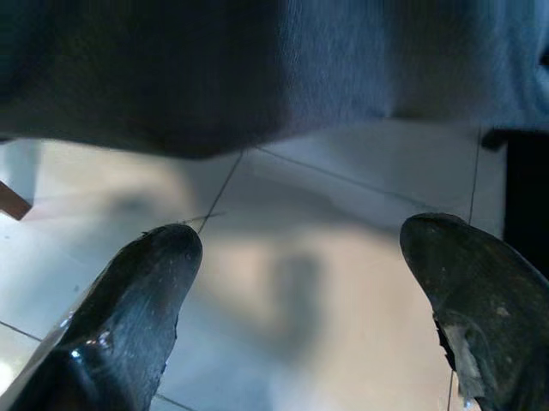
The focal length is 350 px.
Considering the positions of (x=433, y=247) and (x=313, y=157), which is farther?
(x=313, y=157)

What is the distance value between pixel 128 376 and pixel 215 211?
765 millimetres

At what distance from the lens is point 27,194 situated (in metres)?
0.782

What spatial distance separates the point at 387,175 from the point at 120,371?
35.93 inches

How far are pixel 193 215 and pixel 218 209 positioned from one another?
0.059 metres

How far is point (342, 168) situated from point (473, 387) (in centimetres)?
85.9

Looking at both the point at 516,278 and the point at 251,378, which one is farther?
the point at 251,378

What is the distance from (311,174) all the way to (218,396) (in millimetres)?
540

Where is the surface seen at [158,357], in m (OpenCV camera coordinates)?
(-0.025, 0.035, 0.077)

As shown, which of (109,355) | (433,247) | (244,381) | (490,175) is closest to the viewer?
(109,355)

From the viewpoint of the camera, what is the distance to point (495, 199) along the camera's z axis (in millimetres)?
861

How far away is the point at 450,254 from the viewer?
0.080m

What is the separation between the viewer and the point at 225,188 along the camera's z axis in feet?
2.807

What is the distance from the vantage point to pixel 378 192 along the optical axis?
0.887 m

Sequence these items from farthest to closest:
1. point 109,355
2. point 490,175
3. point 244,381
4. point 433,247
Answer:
point 490,175
point 244,381
point 433,247
point 109,355

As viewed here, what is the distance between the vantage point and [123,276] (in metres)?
0.070

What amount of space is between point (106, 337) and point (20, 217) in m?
0.863

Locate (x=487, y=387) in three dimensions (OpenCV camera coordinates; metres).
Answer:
(0.041, 0.036, 0.066)

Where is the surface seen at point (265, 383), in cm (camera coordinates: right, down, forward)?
(-1.2, 32.7, 61.5)

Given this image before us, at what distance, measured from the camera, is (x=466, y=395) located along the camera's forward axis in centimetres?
7.2

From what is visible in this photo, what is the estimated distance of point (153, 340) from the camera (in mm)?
73

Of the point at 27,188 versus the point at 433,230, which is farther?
the point at 27,188

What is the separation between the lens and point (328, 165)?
2.977 ft
